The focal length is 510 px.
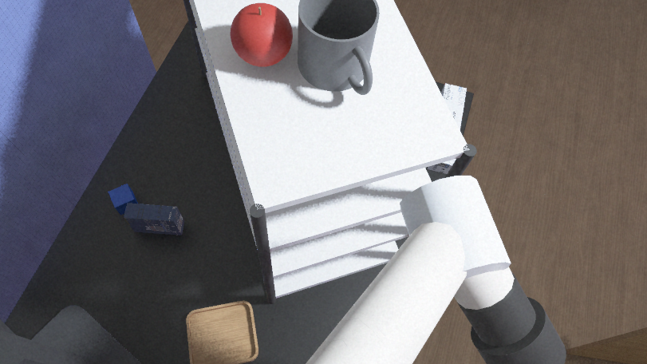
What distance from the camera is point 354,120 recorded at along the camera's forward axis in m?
0.594

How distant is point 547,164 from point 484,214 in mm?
1703

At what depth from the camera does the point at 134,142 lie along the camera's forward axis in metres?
1.043

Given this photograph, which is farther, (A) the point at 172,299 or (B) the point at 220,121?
(B) the point at 220,121

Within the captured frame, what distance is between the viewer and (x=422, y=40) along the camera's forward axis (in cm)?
223.8

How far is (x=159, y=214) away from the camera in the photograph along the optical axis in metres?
0.904

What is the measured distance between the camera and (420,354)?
1673 millimetres

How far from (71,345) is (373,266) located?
535 millimetres

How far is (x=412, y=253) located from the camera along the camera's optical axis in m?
0.431

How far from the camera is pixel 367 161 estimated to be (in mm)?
572

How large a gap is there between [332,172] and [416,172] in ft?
0.660

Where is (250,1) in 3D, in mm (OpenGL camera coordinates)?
(-94, 233, -663)

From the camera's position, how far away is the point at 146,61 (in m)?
1.466

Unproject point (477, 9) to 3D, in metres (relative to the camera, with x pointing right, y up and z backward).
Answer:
(0.704, 0.785, -2.333)

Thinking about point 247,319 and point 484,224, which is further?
point 247,319

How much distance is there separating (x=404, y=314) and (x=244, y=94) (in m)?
0.334

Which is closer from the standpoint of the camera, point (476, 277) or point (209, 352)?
point (476, 277)
